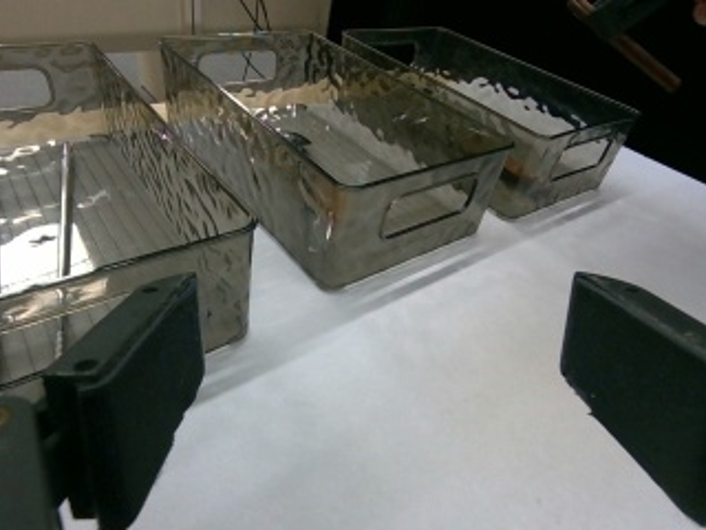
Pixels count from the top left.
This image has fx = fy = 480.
Does the surface at (82, 71) or the surface at (486, 345) sit farther from the camera?
Answer:
The surface at (82, 71).
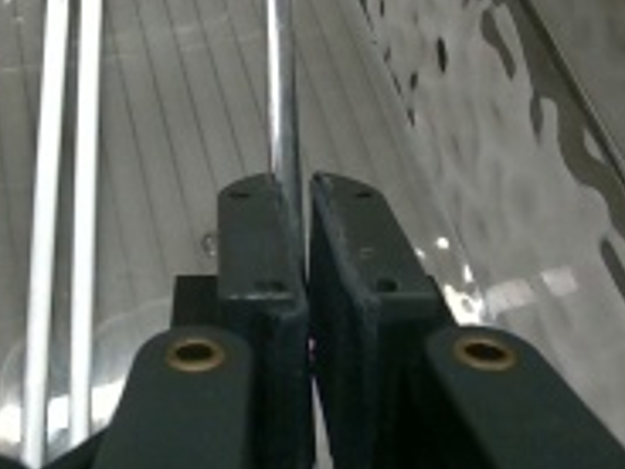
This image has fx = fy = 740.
Does the surface at (504, 120) or the surface at (314, 141) sit farther from the camera?
Answer:
The surface at (314, 141).
